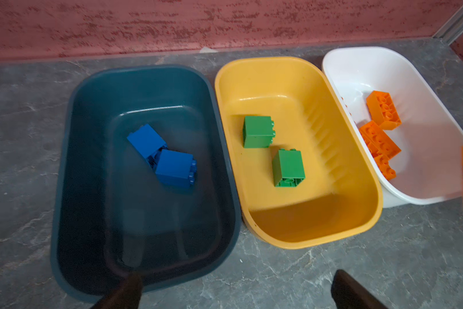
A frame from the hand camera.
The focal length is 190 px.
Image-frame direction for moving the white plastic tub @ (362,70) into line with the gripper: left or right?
left
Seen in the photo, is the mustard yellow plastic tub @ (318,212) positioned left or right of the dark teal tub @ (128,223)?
right
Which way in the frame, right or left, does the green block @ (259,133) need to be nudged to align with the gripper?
left
